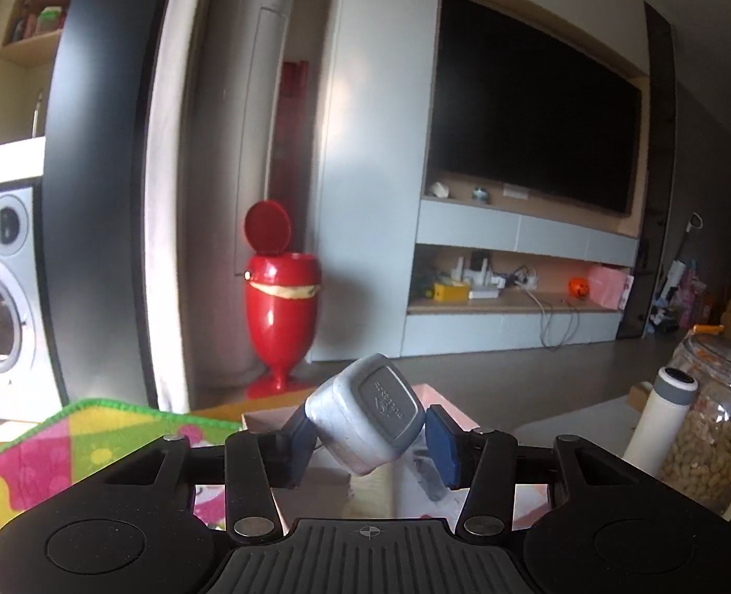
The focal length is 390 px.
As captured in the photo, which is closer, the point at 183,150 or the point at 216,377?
the point at 183,150

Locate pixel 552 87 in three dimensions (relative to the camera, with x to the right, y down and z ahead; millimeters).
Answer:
(1027, -1179, 1760)

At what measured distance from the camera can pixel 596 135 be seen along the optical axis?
194.5 cm

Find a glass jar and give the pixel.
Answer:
(721, 422)

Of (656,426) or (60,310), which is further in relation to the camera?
(60,310)

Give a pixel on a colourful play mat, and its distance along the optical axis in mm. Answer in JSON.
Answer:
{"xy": [79, 444], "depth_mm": 313}

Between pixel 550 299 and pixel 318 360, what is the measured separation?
59.03 inches

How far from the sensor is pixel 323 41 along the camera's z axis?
1.545 m

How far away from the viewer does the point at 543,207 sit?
205.7 centimetres

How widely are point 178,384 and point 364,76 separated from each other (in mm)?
1378

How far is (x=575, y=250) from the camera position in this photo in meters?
2.066

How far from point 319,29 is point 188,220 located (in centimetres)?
112.3

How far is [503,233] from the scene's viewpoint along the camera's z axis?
1.871 metres

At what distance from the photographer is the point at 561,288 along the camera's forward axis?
8.023 feet

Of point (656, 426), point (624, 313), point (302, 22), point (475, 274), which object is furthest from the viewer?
point (624, 313)

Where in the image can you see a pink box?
(272,419)

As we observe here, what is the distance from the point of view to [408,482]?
1.138 feet

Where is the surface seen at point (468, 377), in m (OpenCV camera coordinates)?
(0.482, 0.374, 1.762)

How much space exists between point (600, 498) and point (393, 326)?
5.808ft

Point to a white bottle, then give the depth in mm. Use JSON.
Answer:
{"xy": [655, 422], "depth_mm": 390}

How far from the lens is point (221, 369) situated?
140.9 cm
